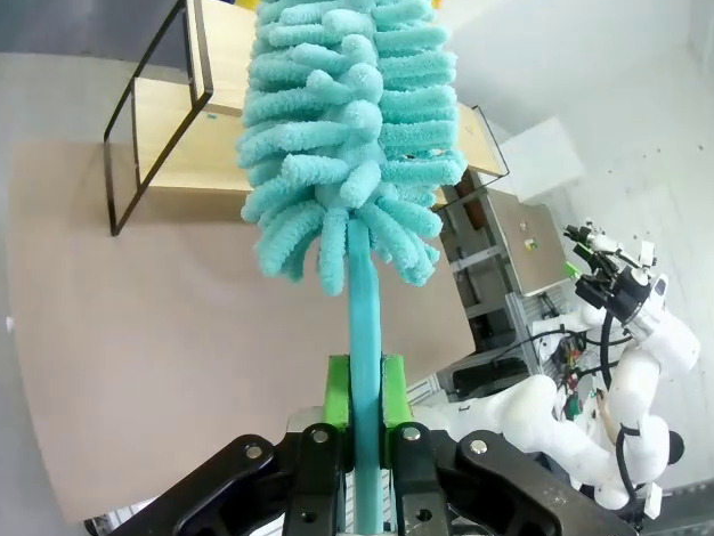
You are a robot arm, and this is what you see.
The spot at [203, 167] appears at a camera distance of 58 cm.
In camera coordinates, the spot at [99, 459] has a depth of 47 cm.
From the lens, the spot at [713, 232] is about 240 cm away.
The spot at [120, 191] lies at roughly 63 cm from the camera.
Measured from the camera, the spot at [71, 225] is 55 cm away.
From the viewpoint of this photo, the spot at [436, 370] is 109 cm away.
